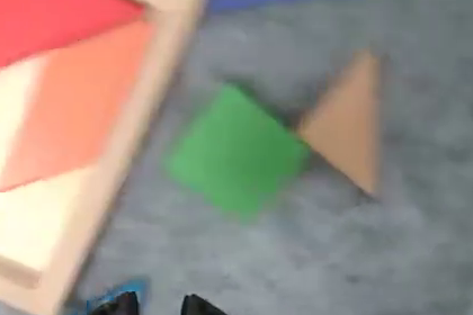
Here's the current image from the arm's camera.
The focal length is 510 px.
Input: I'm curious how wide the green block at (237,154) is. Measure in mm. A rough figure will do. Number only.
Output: 37
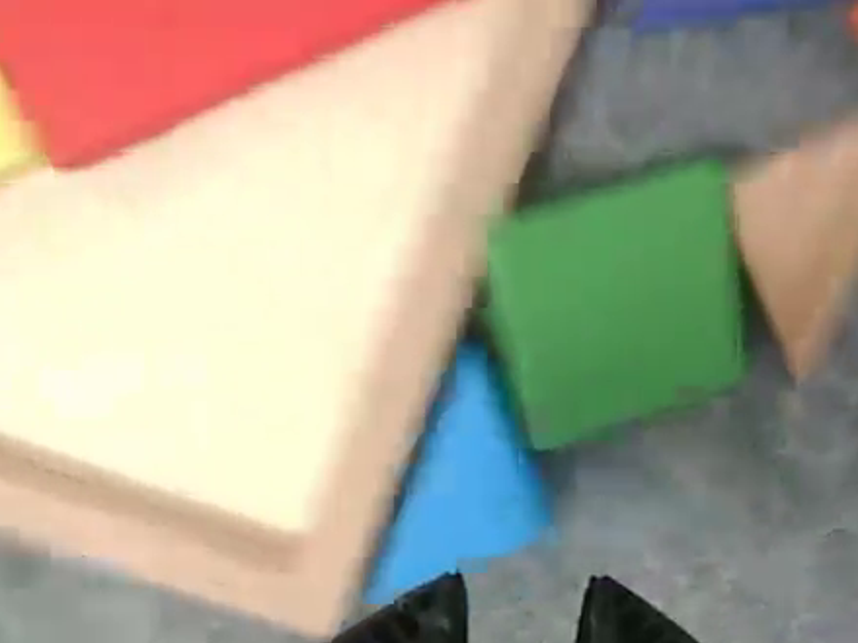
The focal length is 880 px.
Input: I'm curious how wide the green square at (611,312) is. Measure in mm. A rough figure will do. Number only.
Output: 37
